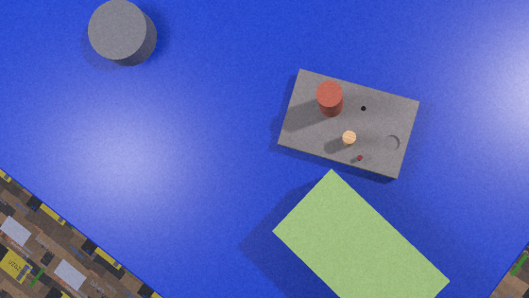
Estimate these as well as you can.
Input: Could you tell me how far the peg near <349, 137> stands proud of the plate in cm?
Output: 2.6
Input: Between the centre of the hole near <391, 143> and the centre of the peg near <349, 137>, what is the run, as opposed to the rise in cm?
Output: 3.4
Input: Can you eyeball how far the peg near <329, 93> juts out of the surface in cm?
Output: 5.4
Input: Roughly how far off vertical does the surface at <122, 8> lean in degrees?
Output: 90
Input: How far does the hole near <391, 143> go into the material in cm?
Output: 0.3
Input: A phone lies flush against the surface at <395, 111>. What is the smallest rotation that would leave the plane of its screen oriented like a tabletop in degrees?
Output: 0
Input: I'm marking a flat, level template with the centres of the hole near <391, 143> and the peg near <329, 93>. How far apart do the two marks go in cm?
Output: 5.8
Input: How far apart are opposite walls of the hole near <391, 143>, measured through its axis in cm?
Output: 1.3
